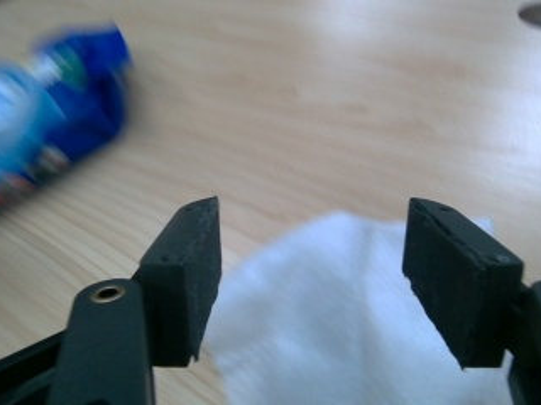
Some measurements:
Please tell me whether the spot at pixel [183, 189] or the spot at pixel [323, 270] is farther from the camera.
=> the spot at pixel [183, 189]
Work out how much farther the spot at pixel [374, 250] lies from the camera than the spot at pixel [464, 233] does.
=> about 8.4 centimetres
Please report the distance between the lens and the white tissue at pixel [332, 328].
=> about 14.3 centimetres
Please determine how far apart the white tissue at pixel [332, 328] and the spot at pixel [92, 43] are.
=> about 26.1 centimetres
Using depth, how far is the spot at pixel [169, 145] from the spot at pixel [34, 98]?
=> about 9.1 centimetres
